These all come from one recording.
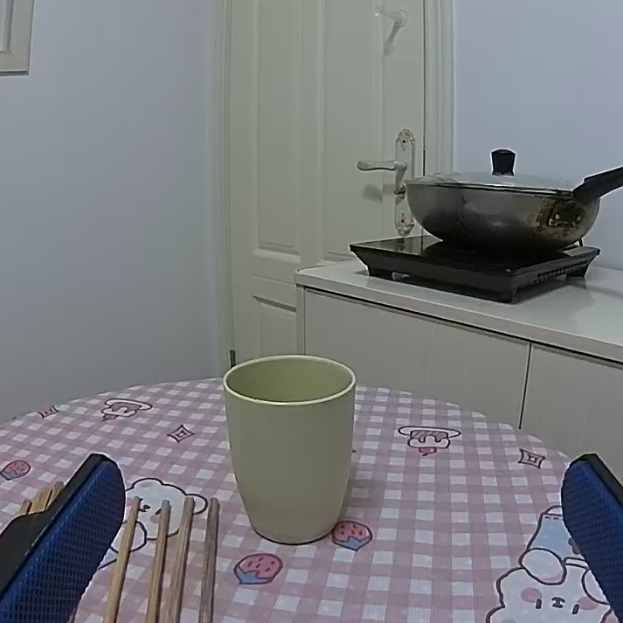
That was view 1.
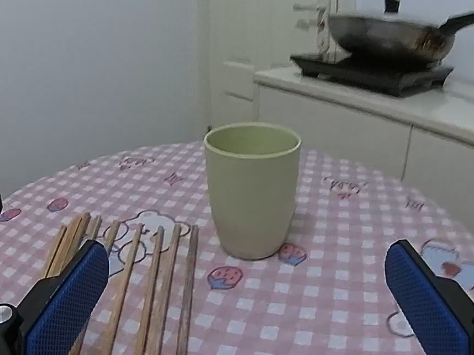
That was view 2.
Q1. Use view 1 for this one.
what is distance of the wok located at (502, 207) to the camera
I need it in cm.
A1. 70.5 cm.

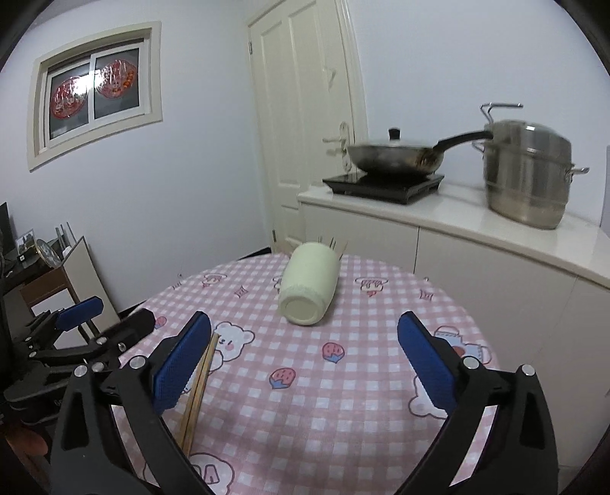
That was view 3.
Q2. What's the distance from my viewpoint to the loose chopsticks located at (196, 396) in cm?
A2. 19.8 cm.

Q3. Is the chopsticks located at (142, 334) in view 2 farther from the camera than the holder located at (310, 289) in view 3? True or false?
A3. False.

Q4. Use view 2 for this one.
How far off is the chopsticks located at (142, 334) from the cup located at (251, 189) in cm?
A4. 13.3 cm.

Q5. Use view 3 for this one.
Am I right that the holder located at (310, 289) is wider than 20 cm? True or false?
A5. False.

